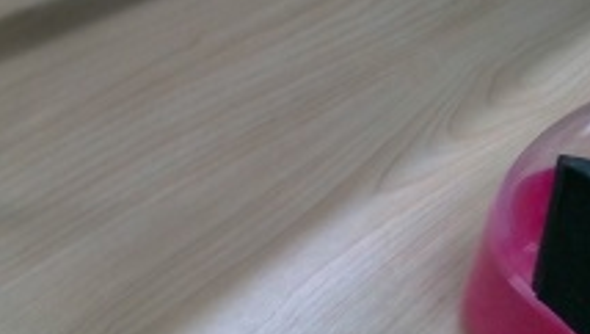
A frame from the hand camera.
Operator: Depth estimate for the point at <108, 131>, please. Tell me briefly.
Robot: The point at <108, 131> sits 0.248 m from the camera.
Operator: The point at <111, 144> is it farther from camera than the point at <290, 51>?
Robot: No.
Operator: Am I right that the point at <86, 280> is closer to the camera than the point at <445, 64>, or not?
Robot: Yes.
Operator: Find the distance between the point at <108, 131> and the point at <111, 144>. Use a full sentence.
Robot: The vector from the point at <108, 131> to the point at <111, 144> has a length of 0.010 m.
